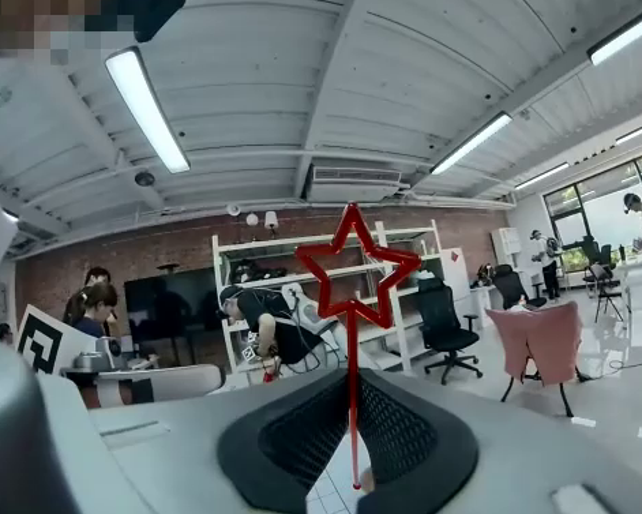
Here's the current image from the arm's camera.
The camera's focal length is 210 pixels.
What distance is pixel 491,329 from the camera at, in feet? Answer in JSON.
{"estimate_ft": 8.4}
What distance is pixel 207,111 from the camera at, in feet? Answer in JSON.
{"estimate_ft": 5.1}
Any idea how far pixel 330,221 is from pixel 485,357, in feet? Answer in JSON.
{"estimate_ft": 9.4}
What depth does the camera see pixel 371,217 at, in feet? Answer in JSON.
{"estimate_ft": 11.0}
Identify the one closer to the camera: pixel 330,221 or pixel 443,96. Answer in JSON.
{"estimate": "pixel 443,96"}
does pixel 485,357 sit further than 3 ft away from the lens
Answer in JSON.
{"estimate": true}
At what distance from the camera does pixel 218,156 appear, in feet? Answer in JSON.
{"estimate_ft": 6.1}
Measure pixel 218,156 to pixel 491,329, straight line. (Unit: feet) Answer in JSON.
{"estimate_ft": 14.5}
